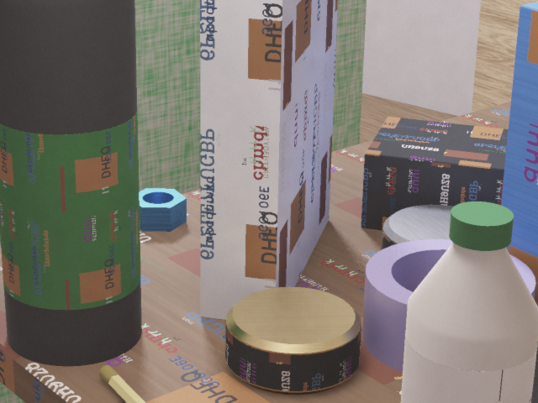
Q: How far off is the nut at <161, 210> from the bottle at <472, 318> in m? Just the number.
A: 0.430
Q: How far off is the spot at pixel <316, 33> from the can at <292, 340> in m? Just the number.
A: 0.234
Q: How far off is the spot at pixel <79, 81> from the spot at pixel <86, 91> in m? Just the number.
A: 0.007
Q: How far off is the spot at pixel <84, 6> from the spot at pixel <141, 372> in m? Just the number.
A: 0.233
